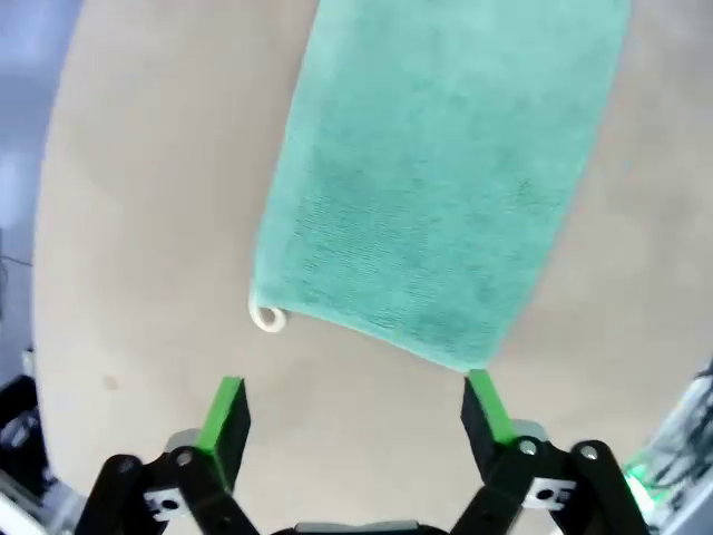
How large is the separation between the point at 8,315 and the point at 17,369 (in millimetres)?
339

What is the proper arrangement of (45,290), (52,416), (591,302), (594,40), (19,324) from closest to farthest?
(594,40) → (591,302) → (45,290) → (52,416) → (19,324)

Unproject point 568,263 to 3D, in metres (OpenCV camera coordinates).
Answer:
(0.144, -0.007, 0.246)

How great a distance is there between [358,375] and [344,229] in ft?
0.36

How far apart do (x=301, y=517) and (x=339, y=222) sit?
30.6cm

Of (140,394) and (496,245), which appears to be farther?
(140,394)

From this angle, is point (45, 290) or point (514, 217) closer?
point (514, 217)

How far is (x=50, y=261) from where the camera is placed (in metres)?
0.28

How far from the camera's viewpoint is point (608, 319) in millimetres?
259

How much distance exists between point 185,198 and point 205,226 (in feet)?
0.08

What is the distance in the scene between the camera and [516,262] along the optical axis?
9.77 inches

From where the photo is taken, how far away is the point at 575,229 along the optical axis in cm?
23.7

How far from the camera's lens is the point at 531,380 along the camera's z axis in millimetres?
281

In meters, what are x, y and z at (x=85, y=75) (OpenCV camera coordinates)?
(-0.194, -0.144, 0.219)

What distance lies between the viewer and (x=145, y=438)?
1.111 feet

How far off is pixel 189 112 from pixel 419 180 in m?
0.15

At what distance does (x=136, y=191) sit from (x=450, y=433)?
301 millimetres

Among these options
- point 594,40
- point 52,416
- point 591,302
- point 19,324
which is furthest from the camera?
point 19,324

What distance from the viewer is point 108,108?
22.8 centimetres

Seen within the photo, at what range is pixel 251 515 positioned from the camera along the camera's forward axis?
366 mm

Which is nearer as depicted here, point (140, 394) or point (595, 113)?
point (595, 113)

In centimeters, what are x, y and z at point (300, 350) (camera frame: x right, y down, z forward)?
(-3.9, 5.4, 28.4)

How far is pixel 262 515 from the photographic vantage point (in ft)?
1.19
